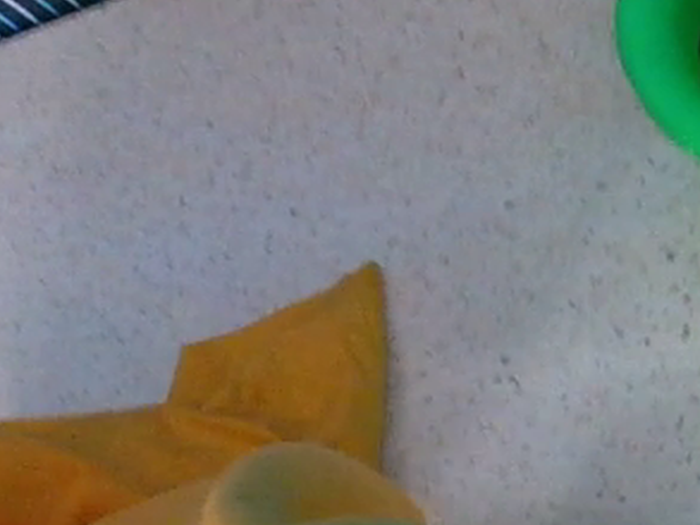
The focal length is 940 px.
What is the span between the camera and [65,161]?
56.1 centimetres

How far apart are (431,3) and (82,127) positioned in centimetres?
22.6

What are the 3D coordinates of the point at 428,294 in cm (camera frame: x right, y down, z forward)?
(3.5, 1.5, 43.5)

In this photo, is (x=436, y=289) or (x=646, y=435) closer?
(x=646, y=435)

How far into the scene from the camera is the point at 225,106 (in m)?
0.516

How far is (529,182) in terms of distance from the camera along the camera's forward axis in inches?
16.87

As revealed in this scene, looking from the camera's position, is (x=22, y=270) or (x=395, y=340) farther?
(x=22, y=270)

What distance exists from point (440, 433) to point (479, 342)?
43 millimetres

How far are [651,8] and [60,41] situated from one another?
1.309 ft

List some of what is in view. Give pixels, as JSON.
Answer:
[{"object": "cloth", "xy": [285, 509]}]

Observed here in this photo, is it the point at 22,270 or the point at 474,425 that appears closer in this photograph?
the point at 474,425

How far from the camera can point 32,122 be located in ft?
1.916

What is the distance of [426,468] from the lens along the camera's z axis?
41.4cm

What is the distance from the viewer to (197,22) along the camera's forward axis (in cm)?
54.2

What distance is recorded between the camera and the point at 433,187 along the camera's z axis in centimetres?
44.8

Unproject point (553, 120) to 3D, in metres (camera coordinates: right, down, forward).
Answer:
(0.089, -0.063, 0.431)

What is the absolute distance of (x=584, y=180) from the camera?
418 mm

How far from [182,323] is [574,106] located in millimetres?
222
